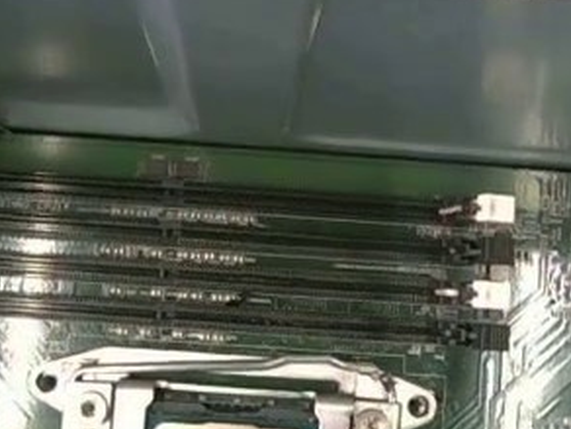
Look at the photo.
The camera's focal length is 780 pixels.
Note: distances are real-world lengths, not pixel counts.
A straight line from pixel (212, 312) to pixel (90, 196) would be 4.2 cm long.
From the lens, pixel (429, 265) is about 19.8 cm away.
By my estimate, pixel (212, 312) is 19.4 cm from the camera.
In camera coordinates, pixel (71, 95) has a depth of 17.6 cm.
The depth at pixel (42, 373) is 19.2 cm.
